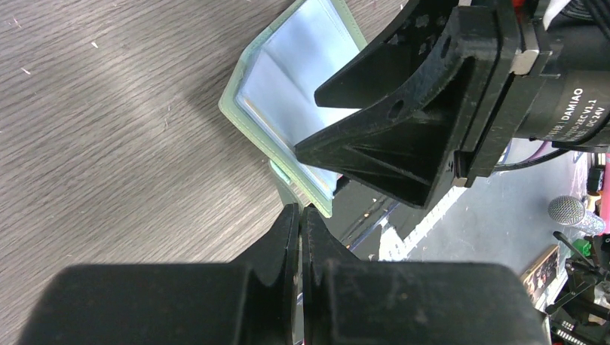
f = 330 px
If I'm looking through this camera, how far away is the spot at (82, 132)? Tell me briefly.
About 18.0 centimeters.

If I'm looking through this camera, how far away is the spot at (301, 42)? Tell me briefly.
About 22.6 centimeters.

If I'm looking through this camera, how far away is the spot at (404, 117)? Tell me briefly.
About 12.9 centimeters.

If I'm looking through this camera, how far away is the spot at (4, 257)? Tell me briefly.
About 17.1 centimeters.

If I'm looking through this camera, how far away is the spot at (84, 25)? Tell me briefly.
About 17.2 centimeters.

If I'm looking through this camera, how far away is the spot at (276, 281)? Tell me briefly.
About 7.0 centimeters.

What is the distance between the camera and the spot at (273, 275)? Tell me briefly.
Looks like 7.3 centimeters.

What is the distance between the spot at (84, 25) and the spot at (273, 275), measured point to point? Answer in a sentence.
I get 18.1 centimeters.

